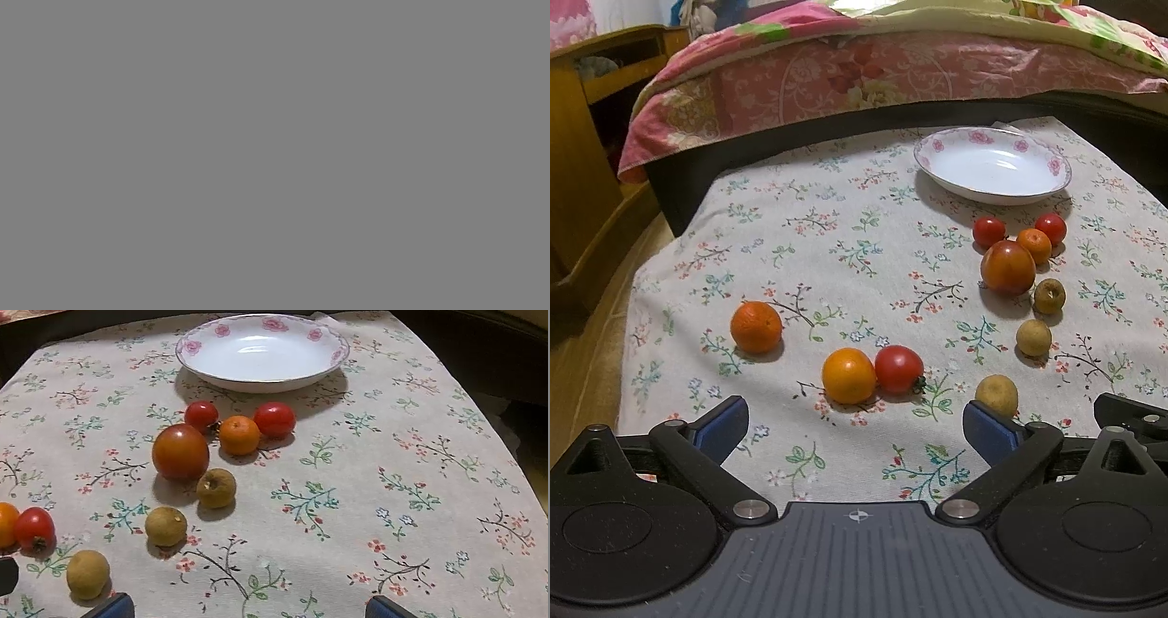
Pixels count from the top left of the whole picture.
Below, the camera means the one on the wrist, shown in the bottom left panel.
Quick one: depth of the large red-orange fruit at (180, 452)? I'd estimate 23.4 cm.
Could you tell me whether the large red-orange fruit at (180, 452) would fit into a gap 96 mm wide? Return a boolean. True
